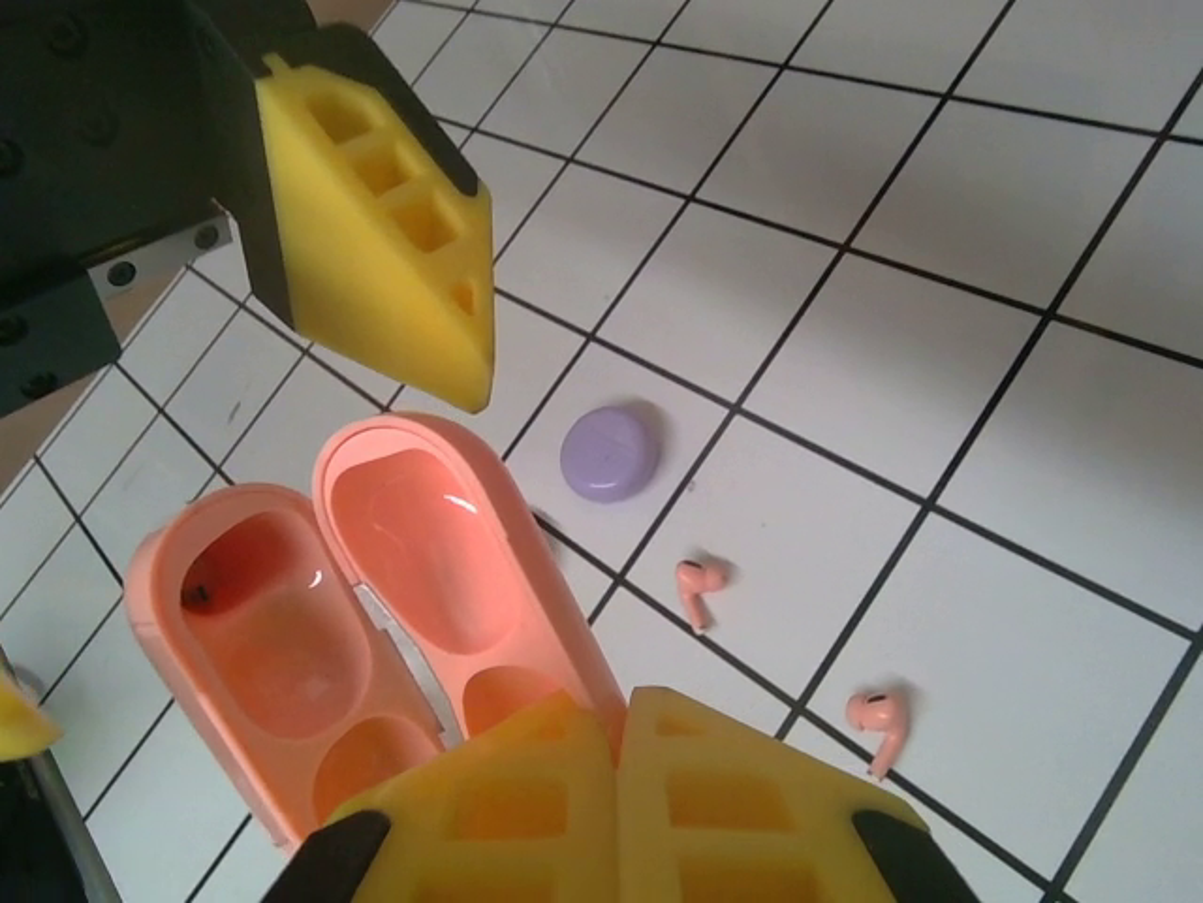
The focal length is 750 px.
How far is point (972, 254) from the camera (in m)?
0.344
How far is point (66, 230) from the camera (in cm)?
13.3
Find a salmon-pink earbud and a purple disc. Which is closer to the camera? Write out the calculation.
Salmon-pink earbud: pixel (700, 578), depth ≈ 32.5 cm
Purple disc: pixel (608, 452), depth ≈ 36.0 cm
Comparison: 32.5 < 36.0
Closer to the camera: salmon-pink earbud
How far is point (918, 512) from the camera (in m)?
0.311
